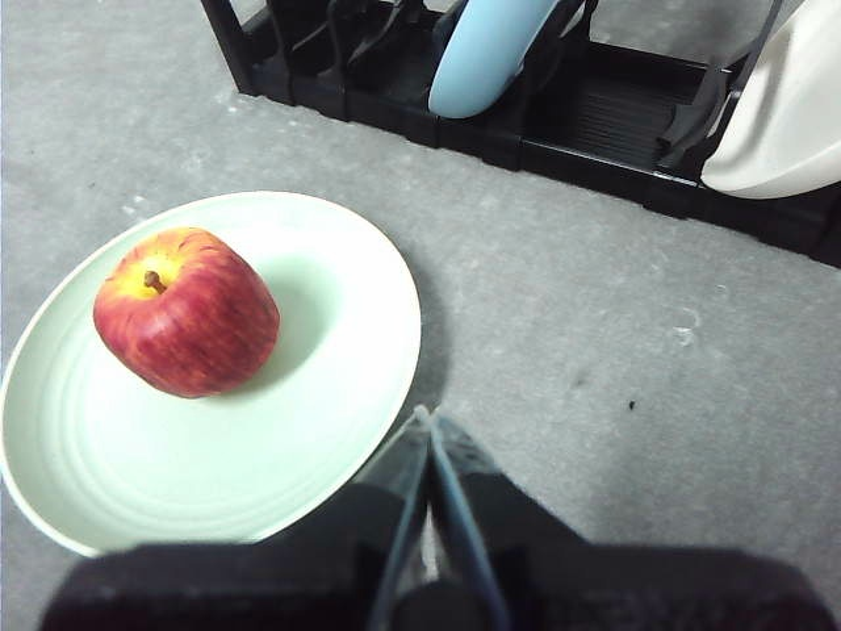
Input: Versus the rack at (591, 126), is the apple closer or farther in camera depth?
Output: Closer.
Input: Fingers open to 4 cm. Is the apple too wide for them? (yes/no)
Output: Yes.
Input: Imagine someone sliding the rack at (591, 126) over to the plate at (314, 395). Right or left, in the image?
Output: Left.
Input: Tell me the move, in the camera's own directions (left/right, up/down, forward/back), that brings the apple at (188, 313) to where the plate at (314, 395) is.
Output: Right by 4.0 cm; down by 3.8 cm; forward by 4.7 cm.
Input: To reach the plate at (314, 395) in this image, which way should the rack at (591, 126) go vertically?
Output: Down.
